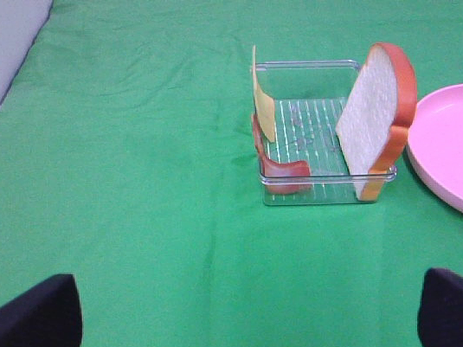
Question: So is the bread slice seen at (375,121) left of the fingers, or right of them?
Answer: Right.

Question: Tell me the along-axis distance from the gripper's tips to the bread slice seen at (375,121). (Unit: m)
Answer: 0.302 meters.

